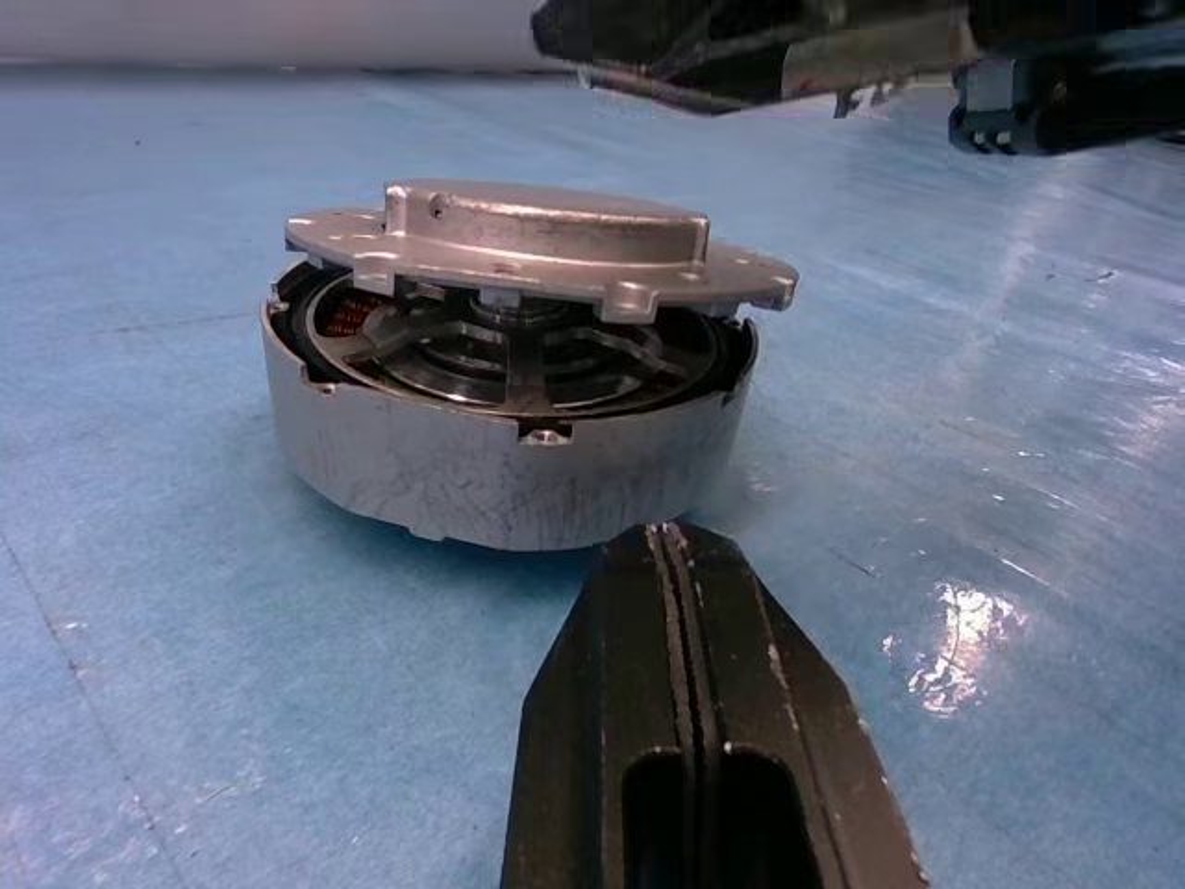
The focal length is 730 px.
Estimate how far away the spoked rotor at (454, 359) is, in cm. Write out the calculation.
True size ≈ 8.1 cm
Opposite edges: (263, 337), (746, 394)
Size in the image = √((746 − 263)² + (394 − 337)²) = 486 px
Distance = focal length × true size ÷ size in the image = 730 × 8.1 ÷ 486 = 12.2 cm
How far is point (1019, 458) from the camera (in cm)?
18.9
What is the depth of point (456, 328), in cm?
12.9
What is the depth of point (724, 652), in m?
0.07
